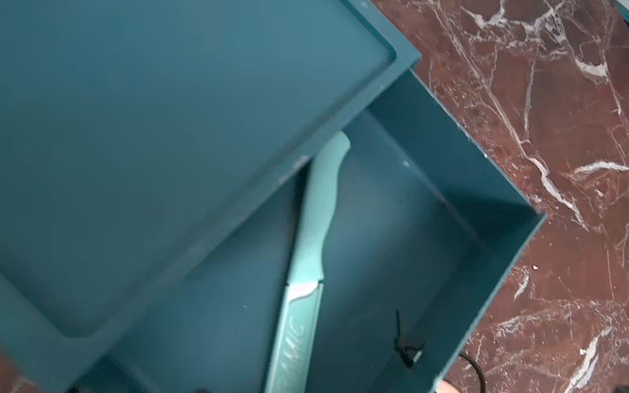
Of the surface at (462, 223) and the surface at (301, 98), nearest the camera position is the surface at (301, 98).
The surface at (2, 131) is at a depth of 15.9 cm.
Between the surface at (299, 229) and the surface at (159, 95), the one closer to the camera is the surface at (159, 95).
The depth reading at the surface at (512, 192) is 20.2 cm.
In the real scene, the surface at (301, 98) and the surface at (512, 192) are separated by 12.2 cm, point to point.
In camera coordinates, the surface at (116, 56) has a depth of 17.1 cm.
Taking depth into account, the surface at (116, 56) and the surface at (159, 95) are 2.0 cm apart.
